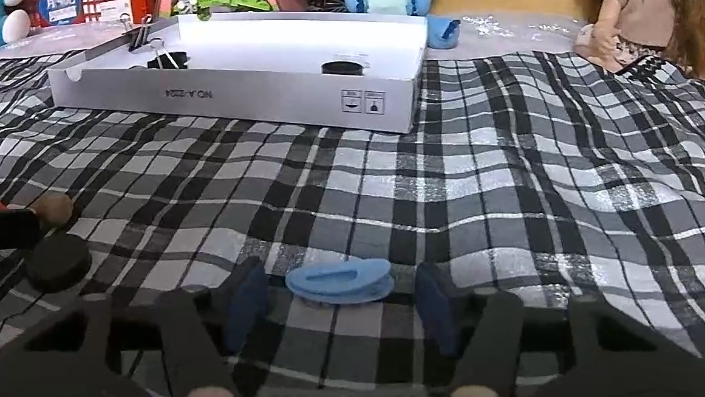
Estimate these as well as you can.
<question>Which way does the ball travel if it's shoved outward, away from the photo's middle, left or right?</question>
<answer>left</answer>
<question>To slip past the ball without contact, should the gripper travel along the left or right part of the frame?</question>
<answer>right</answer>
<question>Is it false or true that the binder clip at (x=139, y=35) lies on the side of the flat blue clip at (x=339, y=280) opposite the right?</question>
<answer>true</answer>
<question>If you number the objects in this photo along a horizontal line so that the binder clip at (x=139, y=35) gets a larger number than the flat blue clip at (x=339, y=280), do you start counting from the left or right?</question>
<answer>right</answer>
